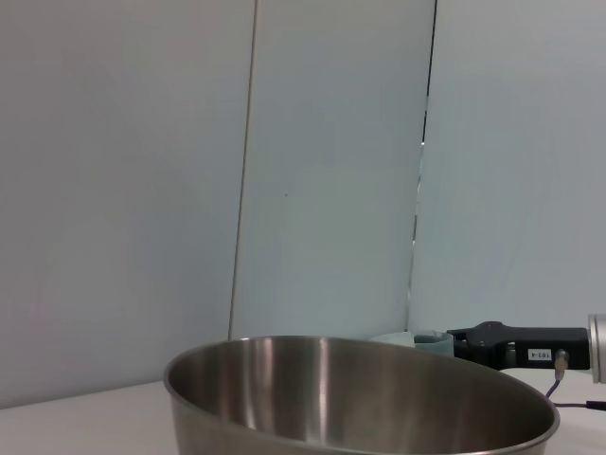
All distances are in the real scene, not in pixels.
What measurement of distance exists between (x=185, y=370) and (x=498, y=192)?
25.63 inches

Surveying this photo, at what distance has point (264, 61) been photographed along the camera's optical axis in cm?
67.1

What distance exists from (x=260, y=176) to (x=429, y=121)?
0.389m

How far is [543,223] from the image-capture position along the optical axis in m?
0.818

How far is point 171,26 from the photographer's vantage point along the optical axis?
57.4 centimetres

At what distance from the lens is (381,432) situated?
401 mm

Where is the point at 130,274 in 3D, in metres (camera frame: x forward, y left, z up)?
(0.567, 0.163, -0.044)

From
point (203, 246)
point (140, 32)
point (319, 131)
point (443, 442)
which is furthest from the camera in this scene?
point (319, 131)

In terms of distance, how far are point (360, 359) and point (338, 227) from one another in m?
0.391

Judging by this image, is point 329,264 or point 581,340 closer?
point 581,340

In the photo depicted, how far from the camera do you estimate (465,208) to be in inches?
35.40

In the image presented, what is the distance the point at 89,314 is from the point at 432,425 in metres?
0.325

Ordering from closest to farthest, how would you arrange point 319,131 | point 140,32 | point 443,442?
point 443,442 → point 140,32 → point 319,131

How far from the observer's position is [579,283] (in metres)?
0.782

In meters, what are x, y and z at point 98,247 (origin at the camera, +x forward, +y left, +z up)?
(0.539, 0.185, -0.017)

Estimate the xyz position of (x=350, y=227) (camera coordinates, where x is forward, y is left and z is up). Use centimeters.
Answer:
(82.6, -7.8, 0.3)

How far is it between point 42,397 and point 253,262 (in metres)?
0.268

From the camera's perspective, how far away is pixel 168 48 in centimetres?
57.4

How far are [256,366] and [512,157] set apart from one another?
1.979 feet

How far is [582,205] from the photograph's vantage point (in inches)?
30.86

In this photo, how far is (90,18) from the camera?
1.683ft

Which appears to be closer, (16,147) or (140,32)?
(16,147)

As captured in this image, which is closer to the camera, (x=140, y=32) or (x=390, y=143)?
(x=140, y=32)
